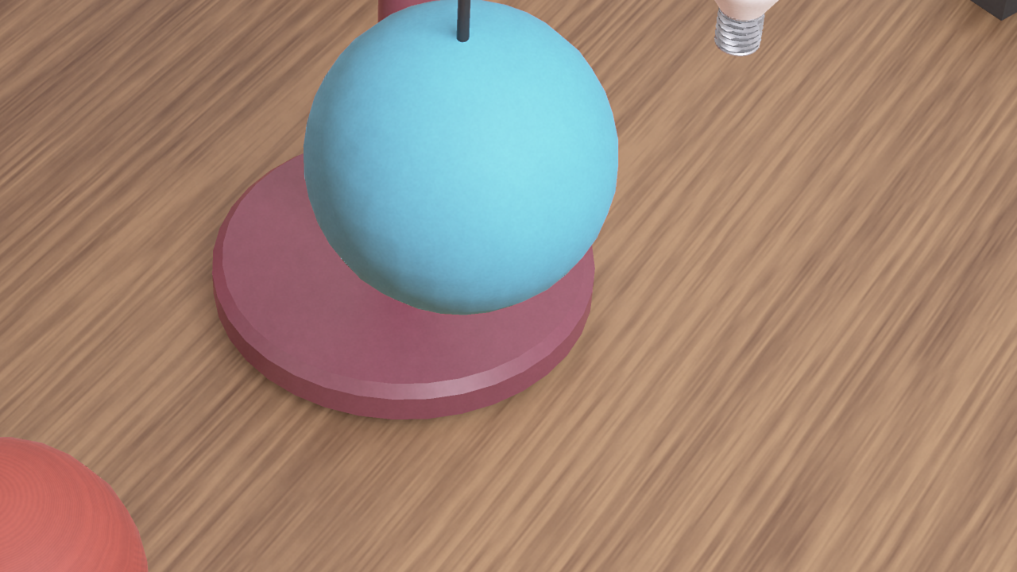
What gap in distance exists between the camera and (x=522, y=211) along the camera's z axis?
0.47 m

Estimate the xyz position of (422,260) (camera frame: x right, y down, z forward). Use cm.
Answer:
(-1.7, -0.5, 47.4)

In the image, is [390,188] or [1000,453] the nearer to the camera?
[390,188]

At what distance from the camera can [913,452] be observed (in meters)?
0.64

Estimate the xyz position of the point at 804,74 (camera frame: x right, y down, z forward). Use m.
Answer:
(0.096, -0.068, 0.758)

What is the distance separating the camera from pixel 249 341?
64.6 centimetres

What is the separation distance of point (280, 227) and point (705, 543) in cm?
15.6

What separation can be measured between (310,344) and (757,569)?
136mm

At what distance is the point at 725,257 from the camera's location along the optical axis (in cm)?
69.5

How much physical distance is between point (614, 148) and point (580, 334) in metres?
0.18

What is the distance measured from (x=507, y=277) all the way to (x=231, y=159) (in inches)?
10.06

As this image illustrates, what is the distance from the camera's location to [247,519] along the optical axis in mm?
616

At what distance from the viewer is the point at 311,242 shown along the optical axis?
0.67 meters

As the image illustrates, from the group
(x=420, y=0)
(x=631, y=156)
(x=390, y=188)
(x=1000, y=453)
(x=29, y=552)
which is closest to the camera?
(x=390, y=188)

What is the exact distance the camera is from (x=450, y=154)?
0.46 metres

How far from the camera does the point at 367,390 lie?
0.63m

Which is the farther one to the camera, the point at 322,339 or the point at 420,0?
the point at 322,339
